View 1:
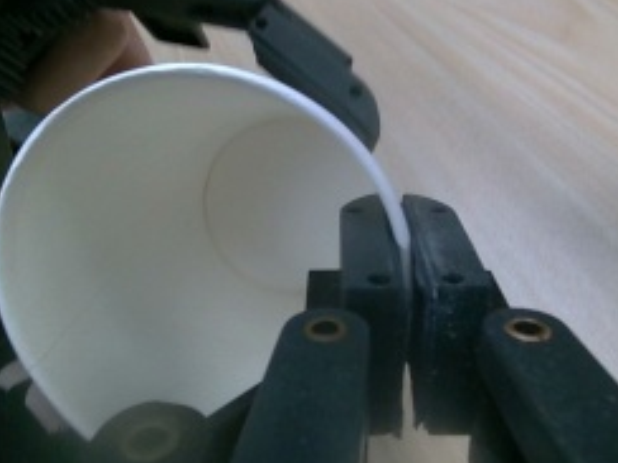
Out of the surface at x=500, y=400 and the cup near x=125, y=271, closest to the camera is the surface at x=500, y=400.
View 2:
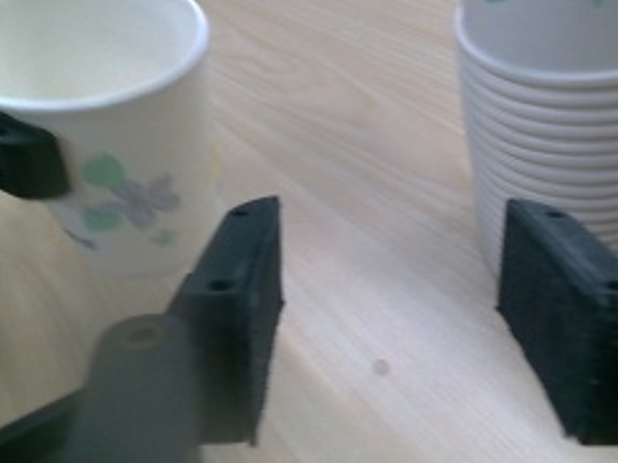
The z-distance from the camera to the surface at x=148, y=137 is 15 cm.
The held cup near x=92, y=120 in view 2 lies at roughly 14 cm from the camera.
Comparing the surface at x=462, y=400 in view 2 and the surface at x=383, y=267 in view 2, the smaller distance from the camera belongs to the surface at x=462, y=400 in view 2.
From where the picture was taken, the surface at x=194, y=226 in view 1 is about 14 cm away.
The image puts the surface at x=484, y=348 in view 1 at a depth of 7 cm.
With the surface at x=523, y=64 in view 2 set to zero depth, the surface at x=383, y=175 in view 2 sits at 14 cm.
